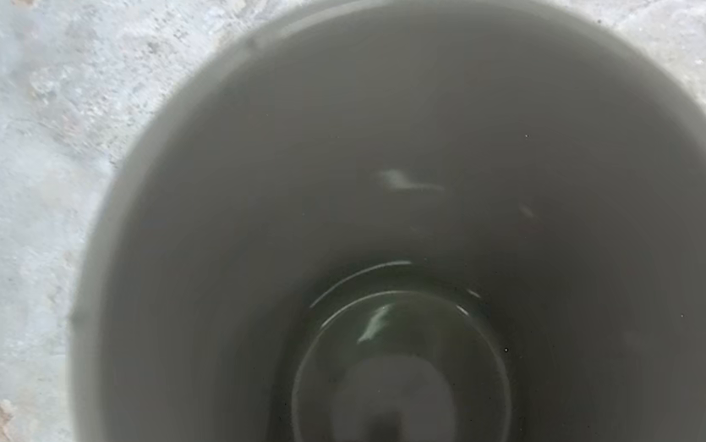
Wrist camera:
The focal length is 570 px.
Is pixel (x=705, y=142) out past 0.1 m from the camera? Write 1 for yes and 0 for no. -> 0
